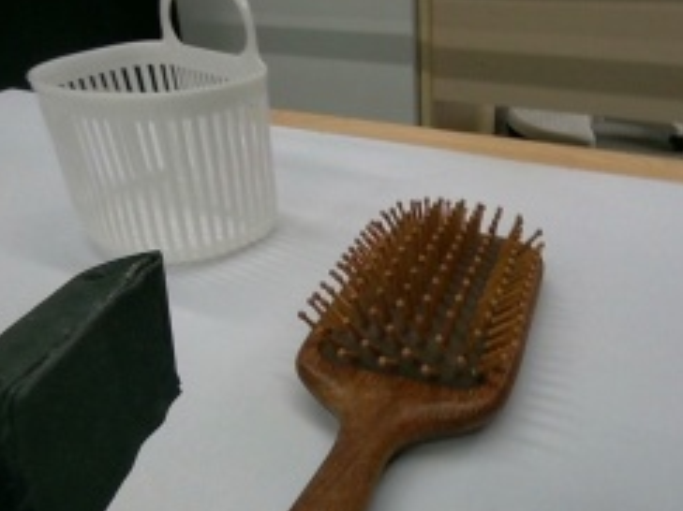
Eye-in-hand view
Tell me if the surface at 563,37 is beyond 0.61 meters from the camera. yes
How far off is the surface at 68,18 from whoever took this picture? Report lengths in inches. 49.5 inches
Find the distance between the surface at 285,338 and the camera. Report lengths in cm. 27.2 centimeters
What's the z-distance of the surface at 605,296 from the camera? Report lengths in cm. 27.9 centimeters
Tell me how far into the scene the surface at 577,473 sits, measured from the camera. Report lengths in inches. 7.8 inches
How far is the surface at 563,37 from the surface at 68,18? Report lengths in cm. 105.2 centimeters
